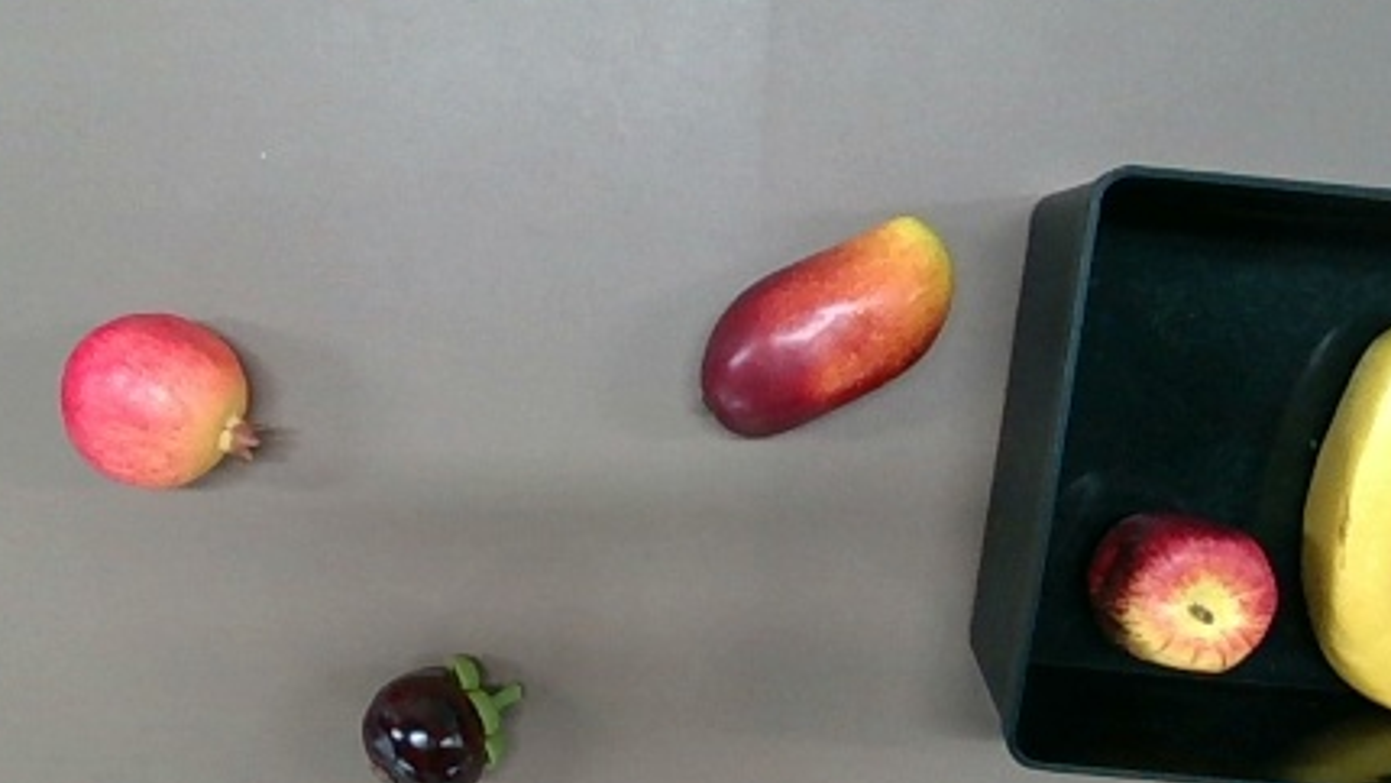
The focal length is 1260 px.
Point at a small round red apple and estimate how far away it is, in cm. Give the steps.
Position in the image: (1179, 580)
Edge pixels: (1158, 661), (1205, 519)
Apparent size = √((1205 − 1158)² + (661 − 519)²) = 150 px
True size ≈ 6.4 cm
Depth = focal length × true size / apparent size = 1260 × 6.4 / 150 = 53.8 cm
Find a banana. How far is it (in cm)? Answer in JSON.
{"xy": [1389, 419], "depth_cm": 54.1}
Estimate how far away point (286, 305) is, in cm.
58.1
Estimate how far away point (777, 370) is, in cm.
52.2
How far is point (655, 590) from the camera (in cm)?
60.0
